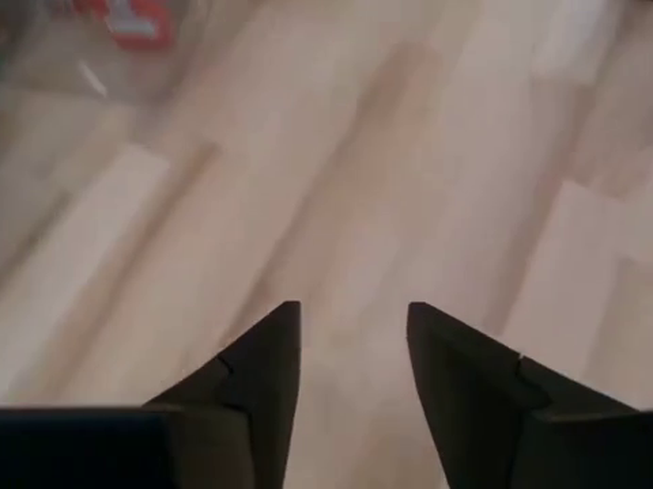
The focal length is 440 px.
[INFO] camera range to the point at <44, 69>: 31.6 cm.
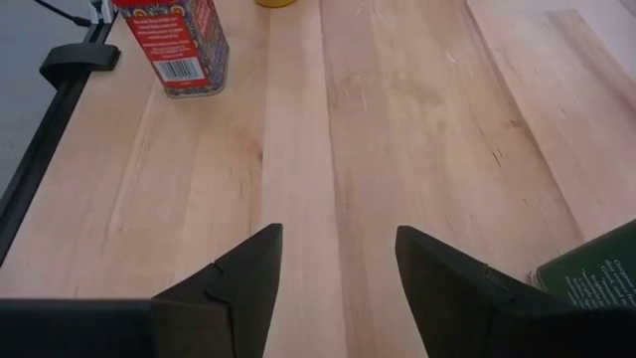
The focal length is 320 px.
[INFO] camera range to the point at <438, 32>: 27.8 cm.
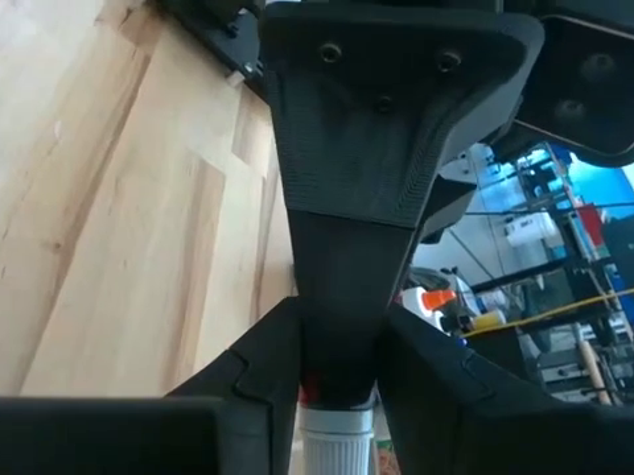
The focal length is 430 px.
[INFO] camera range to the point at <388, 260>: 9.1 cm.
